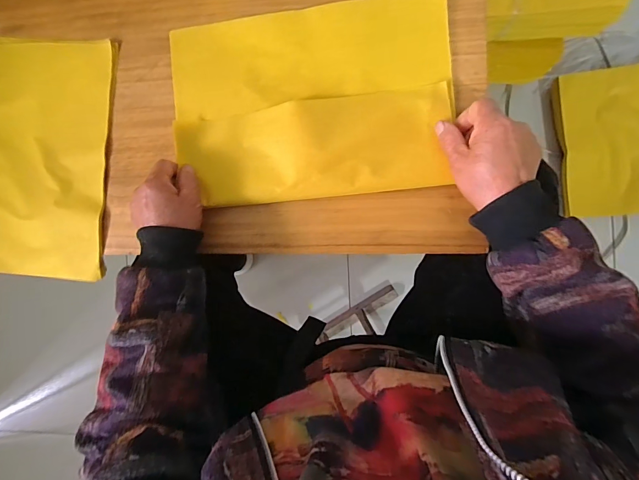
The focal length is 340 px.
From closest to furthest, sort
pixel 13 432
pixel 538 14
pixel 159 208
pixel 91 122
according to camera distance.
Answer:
1. pixel 159 208
2. pixel 91 122
3. pixel 538 14
4. pixel 13 432

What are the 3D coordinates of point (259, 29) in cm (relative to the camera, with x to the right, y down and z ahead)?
(-7.0, -24.2, 37.4)

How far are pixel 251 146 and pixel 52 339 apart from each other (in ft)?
2.96

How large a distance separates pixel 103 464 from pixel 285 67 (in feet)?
1.35

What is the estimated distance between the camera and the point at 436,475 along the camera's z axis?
22.0 centimetres

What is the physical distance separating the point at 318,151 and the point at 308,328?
286mm

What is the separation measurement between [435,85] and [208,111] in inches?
10.14

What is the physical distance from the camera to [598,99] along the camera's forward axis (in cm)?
74.6

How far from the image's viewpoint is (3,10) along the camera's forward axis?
0.40 m

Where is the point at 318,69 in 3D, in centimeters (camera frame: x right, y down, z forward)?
(-0.2, -19.6, 38.0)

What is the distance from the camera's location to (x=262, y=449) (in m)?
0.26

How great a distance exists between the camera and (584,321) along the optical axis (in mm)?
290

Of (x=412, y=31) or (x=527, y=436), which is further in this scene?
(x=412, y=31)

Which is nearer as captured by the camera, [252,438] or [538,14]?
[252,438]

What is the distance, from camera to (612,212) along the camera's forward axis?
78.8 centimetres

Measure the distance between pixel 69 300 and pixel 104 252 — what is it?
658 mm

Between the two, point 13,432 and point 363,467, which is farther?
point 13,432

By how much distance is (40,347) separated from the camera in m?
0.87

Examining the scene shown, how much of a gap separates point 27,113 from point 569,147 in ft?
3.24

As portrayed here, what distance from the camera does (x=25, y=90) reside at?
0.41 m

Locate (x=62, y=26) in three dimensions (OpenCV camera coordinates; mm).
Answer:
(-329, -274, 397)

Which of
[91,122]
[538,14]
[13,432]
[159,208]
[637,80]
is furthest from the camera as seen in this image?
[13,432]

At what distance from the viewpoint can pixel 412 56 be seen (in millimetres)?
368
